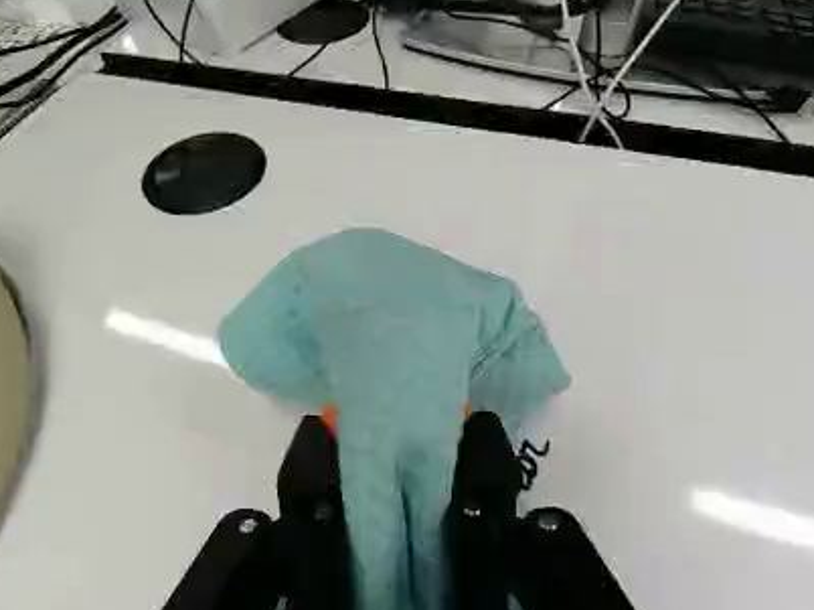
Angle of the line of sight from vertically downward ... 35°
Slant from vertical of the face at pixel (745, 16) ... 85°
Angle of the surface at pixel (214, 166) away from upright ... 89°
